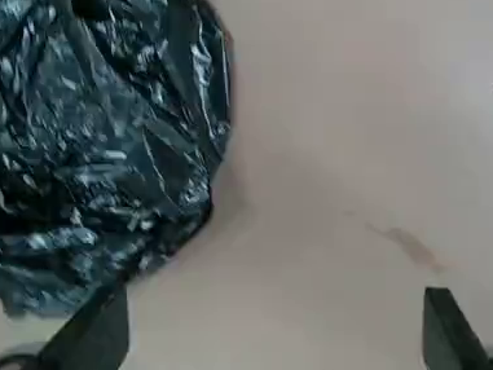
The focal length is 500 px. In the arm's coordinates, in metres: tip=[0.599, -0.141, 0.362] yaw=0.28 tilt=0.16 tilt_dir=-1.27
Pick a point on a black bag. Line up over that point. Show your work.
Black bag: at (76, 56)
Going straight down, the gripper lands at: (301, 79)
Error right in the picture ≈ -0.187 m
Error up in the picture ≈ 0.036 m
Picture right, in the arm's axes = (cos(yaw), sin(yaw)) = (cos(0.28), sin(0.28)) = (0.961, 0.276)
Picture up, in the arm's axes = (-sin(yaw), cos(yaw)) = (-0.276, 0.961)
Move = error right × picture right + error up × picture up = -0.187 × (0.961, 0.276) + 0.036 × (-0.276, 0.961) = (-0.190, -0.017) m
Target = tip + move = (0.599, -0.141) + (-0.190, -0.017) = (0.409, -0.158) m
Distance to move = √((-0.190)² + (-0.017)²) = 0.191 m
Lined up before moving (within 0.02 m)? 0.191 ≥ 0.02, so no
